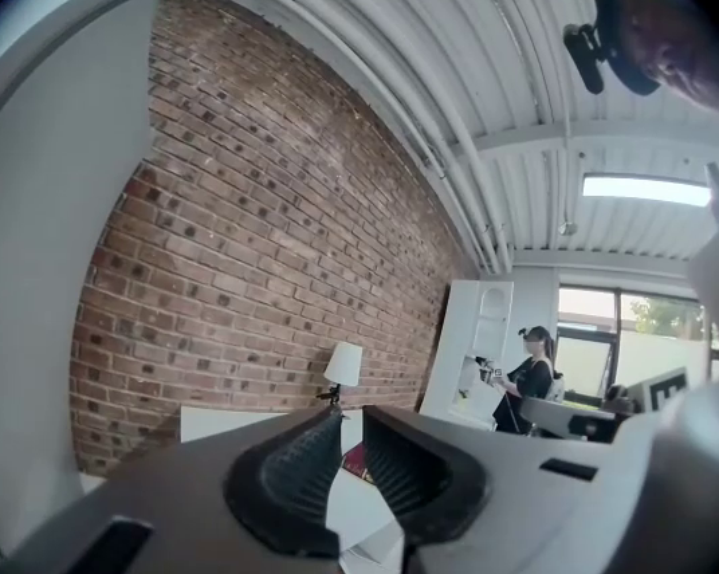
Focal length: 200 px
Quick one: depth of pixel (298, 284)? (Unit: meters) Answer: 0.814 meters
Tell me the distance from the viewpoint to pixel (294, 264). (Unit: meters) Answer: 0.799 meters
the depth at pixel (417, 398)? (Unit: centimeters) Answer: 161.8 centimeters
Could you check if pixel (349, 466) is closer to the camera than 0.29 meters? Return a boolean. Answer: false
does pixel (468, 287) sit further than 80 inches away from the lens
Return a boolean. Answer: false
